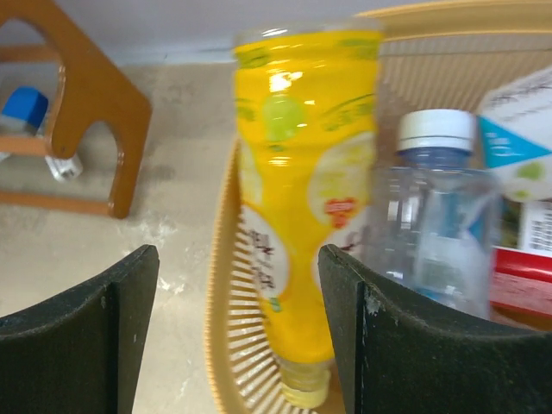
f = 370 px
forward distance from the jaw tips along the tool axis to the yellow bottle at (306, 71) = 59 mm
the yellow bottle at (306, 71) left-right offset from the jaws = right: 28 mm
